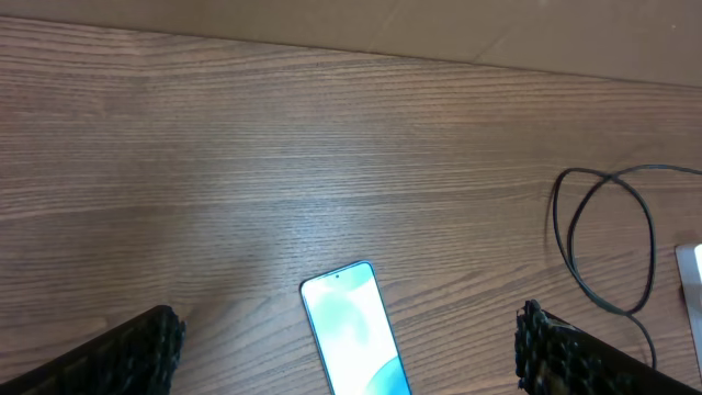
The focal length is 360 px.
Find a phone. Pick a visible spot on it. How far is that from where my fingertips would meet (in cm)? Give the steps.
Where the fingertips would meet: pixel (348, 324), depth ≈ 9.5 cm
Phone: pixel (342, 300), depth ≈ 34.6 cm
Ahead = object depth - fingertip depth = 34.6 - 9.5 = 25.1 cm
Right of the fingertips ≈ -0.8 cm
Down from the fingertips ≈ 6.5 cm
Total distance = √(ahead² + right² + down²) = √(25.1² + (-0.8)² + 6.5²) = 25.9 cm
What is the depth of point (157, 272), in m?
0.307
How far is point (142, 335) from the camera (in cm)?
7.9
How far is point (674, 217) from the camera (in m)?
0.538
